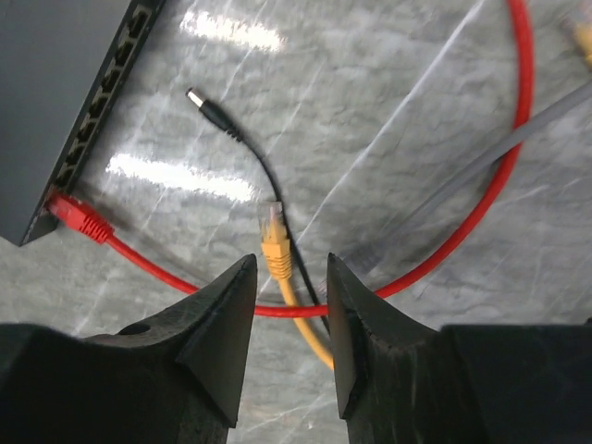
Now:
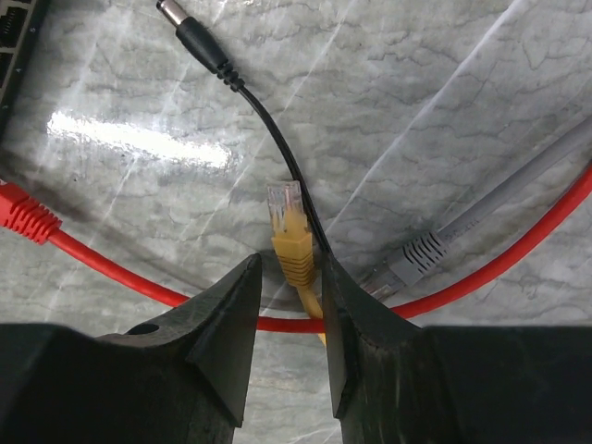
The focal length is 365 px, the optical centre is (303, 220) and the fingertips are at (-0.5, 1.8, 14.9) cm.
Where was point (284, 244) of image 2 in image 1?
[270, 247]
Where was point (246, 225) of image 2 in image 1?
[240, 235]
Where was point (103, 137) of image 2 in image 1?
[145, 173]
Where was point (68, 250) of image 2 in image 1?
[118, 249]
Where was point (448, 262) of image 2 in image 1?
[388, 267]
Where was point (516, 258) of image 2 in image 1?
[436, 263]
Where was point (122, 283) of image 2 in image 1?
[153, 275]
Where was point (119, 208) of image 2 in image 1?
[153, 222]
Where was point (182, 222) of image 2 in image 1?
[196, 233]
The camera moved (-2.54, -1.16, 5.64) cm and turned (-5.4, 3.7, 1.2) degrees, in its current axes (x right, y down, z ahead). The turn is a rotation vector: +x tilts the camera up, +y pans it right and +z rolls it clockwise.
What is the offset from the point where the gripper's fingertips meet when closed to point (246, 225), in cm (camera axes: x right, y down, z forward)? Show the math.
Same point in image 1: (240, 235)
Lens distortion: small
Corrected for the turn = (240, 235) rotated by (5.4, -3.7, -1.2) degrees = (215, 202)
Shift in x = 215 − 246 = -31 px
Pixels from centre = 215 − 303 = -88 px
Depth = (focal length × move right − pixels from centre × move ahead) ÷ shift = (365 × (-2.54) − (-88) × 5.64) ÷ (-31) = (-927.1 − (-496.32)) ÷ (-31) = -430.78 ÷ (-31) = 13.9 cm
Right of the camera = (x − centre x) × depth ÷ focal length = (246 − 303) × 13.9 ÷ 365 = -2.2 cm
Down from the camera = (y − centre y) × depth ÷ focal length = (225 − 220) × 13.9 ÷ 365 = 0.2 cm
Offset = (right, down, depth) − fingertips = (-2.2, 0.2, 13.9) − (-0.5, 1.8, 14.9) = (-1.7, -1.6, -1.0) cm
Between the fingers? no
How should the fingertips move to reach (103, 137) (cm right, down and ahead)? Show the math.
Same point in image 1: (145, 173)
Lens distortion: small, but the parallax is too slight for a reliable depth
Depth by eye ≈ 13.2 cm
Right of the camera = (x − centre x) × depth ÷ focal length = (103 − 303) × 13.2 ÷ 365 = -7.2 cm
Down from the camera = (y − centre y) × depth ÷ focal length = (137 − 220) × 13.2 ÷ 365 = -3.0 cm
Offset = (right, down, depth) − fingertips = (-7.2, -3.0, 13.2) − (-0.5, 1.8, 14.9) = (-6.7, -4.8, -1.7) cm
Between the fingers? no
